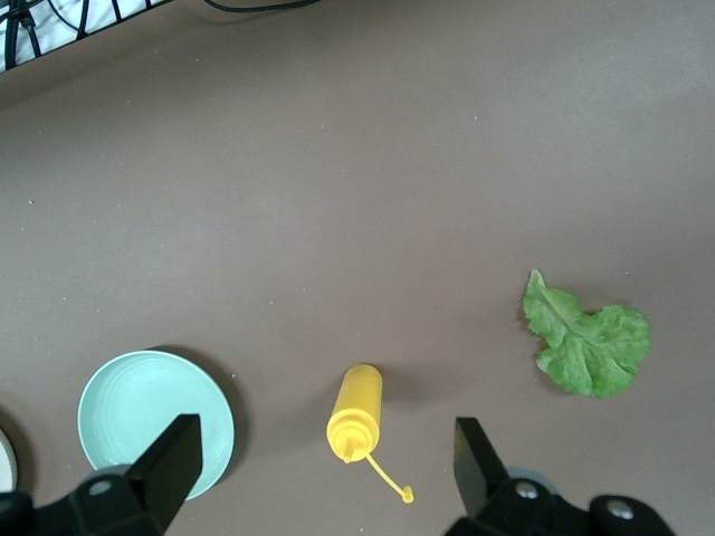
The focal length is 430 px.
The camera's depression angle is 82 deg.
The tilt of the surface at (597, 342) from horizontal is 8 deg.
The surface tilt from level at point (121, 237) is 0 deg.
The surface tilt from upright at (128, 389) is 82 deg.
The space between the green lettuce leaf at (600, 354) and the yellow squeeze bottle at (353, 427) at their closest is 17.0 centimetres.
